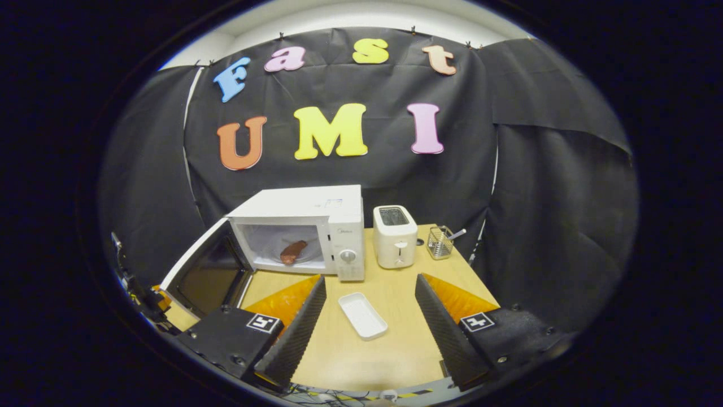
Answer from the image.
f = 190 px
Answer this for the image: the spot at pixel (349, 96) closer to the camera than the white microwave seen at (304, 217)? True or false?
false
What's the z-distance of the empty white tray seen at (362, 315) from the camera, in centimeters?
40.3cm
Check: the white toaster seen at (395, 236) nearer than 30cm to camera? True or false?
false
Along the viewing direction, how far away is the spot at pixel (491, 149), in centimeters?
80.9cm
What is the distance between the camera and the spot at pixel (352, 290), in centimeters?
49.9cm
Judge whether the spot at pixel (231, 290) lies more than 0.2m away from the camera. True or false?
true
